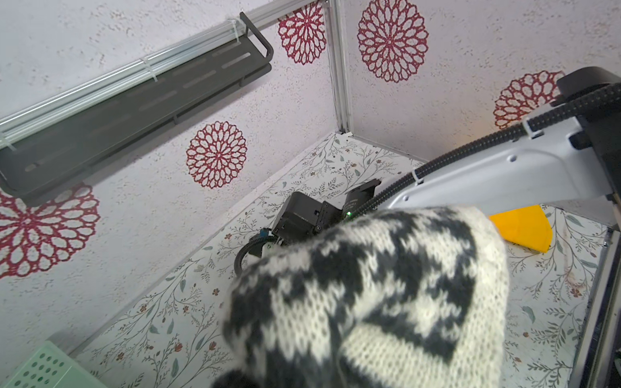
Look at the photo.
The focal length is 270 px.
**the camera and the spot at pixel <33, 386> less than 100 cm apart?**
yes

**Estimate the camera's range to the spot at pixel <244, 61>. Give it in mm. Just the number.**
568

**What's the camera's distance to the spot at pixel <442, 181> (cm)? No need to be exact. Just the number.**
26

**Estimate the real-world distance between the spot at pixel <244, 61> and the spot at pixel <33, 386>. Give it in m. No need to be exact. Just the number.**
0.74

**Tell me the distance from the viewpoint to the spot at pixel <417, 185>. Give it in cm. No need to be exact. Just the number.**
27

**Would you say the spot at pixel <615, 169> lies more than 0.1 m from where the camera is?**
yes

